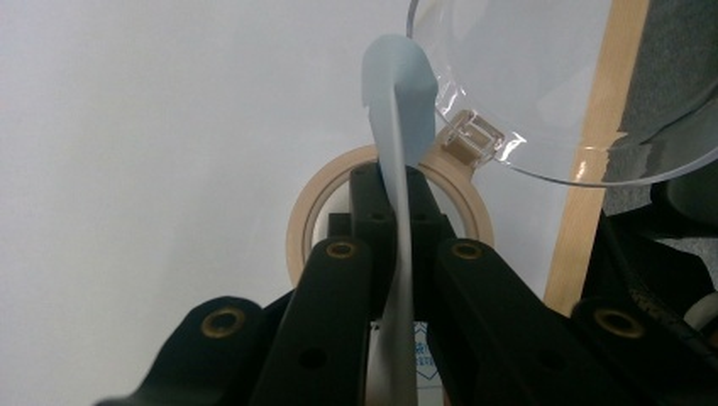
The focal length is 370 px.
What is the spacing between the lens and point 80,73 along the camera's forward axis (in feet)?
0.761

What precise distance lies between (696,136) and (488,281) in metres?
0.067

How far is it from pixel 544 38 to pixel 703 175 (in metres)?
0.169

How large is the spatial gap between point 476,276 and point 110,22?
10.99 inches

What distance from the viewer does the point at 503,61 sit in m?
0.249

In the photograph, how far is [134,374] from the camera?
219 millimetres

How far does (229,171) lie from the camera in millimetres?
232

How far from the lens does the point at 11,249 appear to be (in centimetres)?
22.1

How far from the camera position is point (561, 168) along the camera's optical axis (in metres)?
0.117

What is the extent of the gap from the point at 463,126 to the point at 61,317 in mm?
253

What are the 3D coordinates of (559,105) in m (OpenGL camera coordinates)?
(0.137, 0.067, -0.249)

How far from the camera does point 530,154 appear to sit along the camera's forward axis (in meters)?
0.123

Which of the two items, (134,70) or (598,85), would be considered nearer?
(134,70)

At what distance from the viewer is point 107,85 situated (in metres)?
0.232

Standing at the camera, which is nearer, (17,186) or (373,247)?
(373,247)

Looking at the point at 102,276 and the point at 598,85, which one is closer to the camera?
the point at 102,276

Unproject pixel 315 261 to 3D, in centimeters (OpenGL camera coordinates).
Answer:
(-0.9, -1.2, -7.5)

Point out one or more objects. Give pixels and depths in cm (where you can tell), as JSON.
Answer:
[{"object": "beige tape roll", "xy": [300, 224], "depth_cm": 13.9}, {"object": "clear plastic bowl", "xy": [542, 93]}, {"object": "thin light-blue packet", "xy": [397, 110], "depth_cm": 10.2}]
